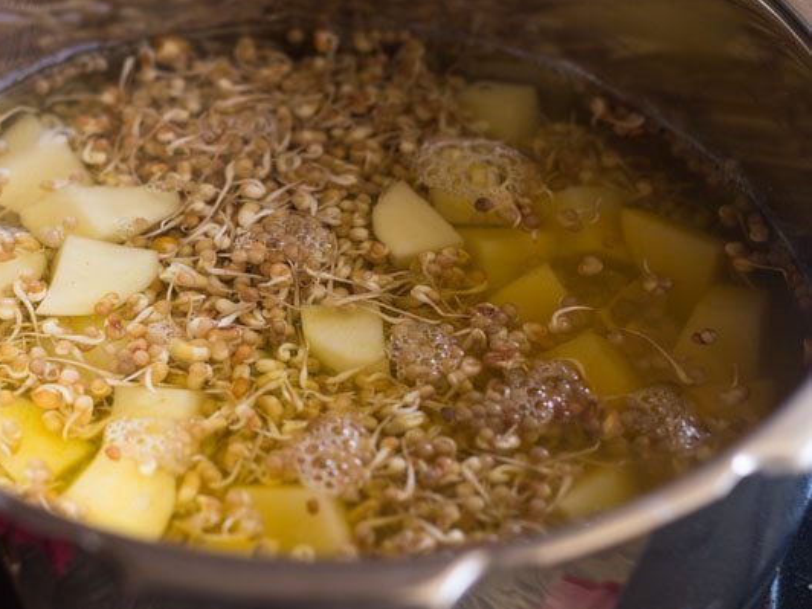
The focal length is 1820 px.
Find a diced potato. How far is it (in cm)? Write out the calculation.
Location: (99, 211)
Edges: (20, 215), (180, 205)
Apparent size = √((180 − 20)² + (215 − 205)²) = 160 px
Real size ≈ 3.5 cm
Depth = focal length × real size ÷ apparent size = 1820 × 3.5 ÷ 160 = 39.8 cm
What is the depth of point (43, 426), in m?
0.356
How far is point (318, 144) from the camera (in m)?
0.418
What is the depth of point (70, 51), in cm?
43.6
